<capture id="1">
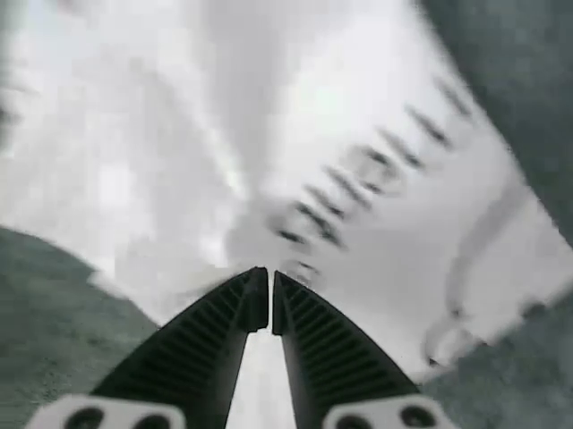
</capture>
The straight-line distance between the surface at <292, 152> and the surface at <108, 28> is 67 mm.
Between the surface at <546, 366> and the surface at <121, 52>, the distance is 214 mm.
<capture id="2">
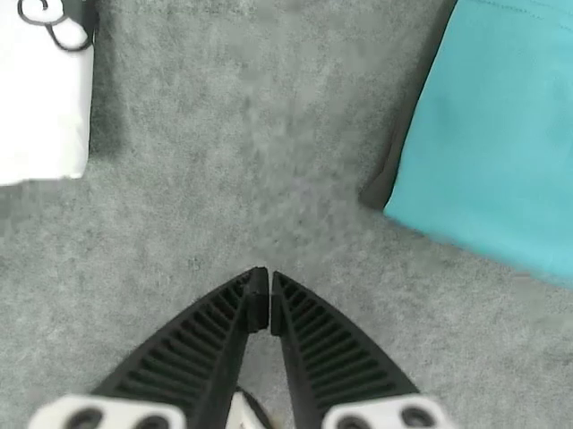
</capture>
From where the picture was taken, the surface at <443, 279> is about 275 mm away.
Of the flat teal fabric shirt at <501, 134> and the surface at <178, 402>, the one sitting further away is the flat teal fabric shirt at <501, 134>.
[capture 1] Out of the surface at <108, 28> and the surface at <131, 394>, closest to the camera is the surface at <131, 394>.
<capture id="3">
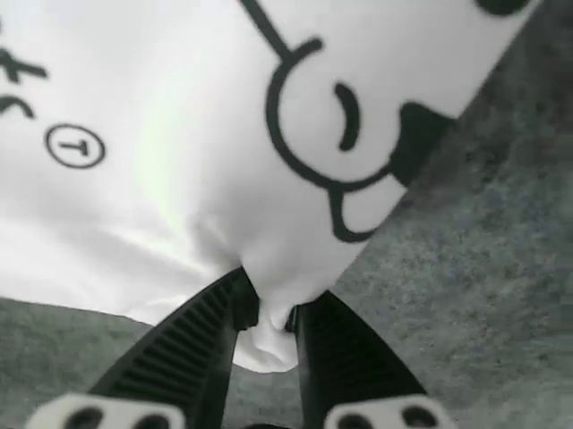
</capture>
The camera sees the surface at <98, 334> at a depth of 171 mm.
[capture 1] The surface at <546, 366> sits 183 mm from the camera.
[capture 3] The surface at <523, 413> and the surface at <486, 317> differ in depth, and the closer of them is the surface at <486, 317>.
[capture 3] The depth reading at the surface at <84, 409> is 71 mm.
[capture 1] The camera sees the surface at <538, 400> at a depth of 193 mm.
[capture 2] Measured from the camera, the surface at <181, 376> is 85 mm away.
